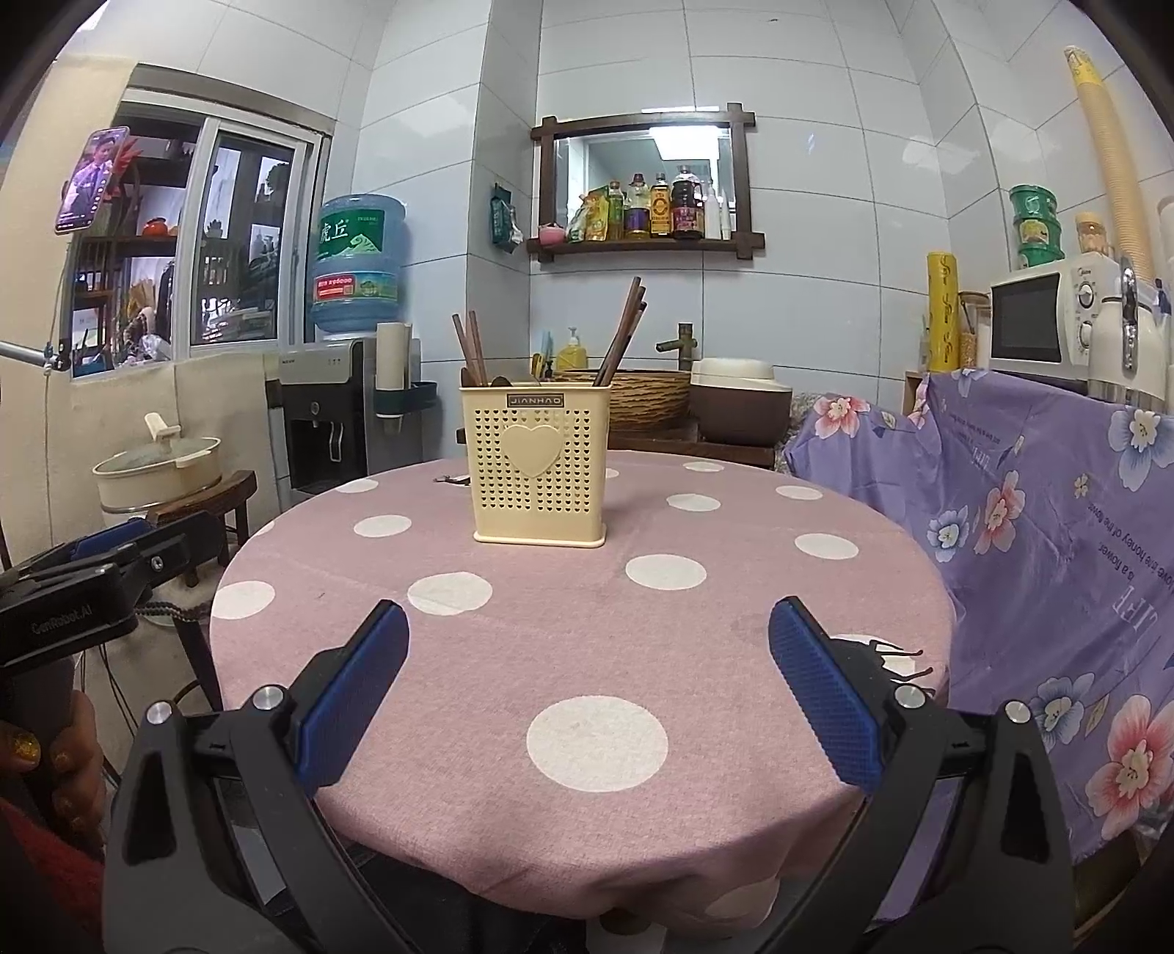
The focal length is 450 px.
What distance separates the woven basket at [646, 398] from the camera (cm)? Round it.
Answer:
About 105 centimeters
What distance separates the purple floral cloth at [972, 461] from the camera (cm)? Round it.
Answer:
About 73 centimeters
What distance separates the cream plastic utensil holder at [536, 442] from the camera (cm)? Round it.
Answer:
About 41 centimeters
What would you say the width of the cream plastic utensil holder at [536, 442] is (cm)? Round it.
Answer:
About 13 centimeters
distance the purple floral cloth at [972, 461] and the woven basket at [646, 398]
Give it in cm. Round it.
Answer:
About 80 centimeters
